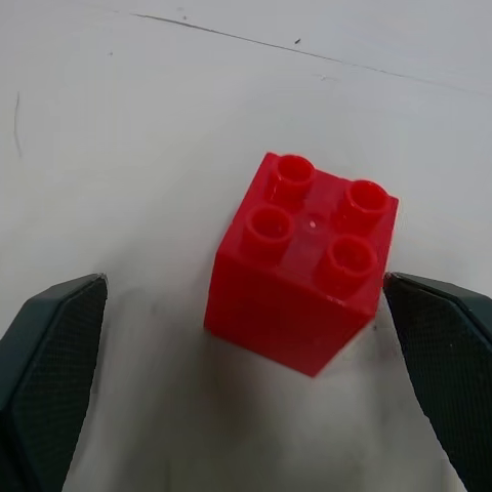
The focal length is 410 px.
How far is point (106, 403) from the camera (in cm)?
9.1
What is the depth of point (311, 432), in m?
0.091
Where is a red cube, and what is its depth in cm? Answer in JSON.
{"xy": [303, 251], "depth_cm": 8.0}
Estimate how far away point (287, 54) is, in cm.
17.6
